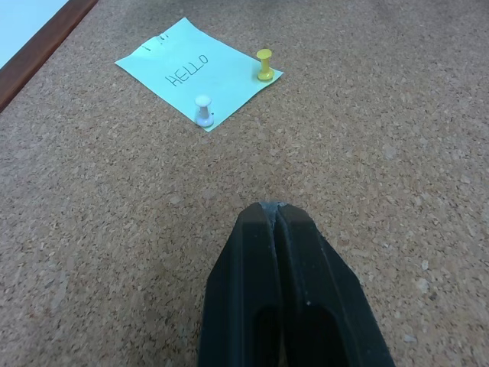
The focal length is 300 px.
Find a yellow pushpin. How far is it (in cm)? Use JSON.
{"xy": [265, 74], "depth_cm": 14.6}
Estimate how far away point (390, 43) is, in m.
0.165
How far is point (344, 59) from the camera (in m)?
0.159
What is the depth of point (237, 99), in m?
0.143
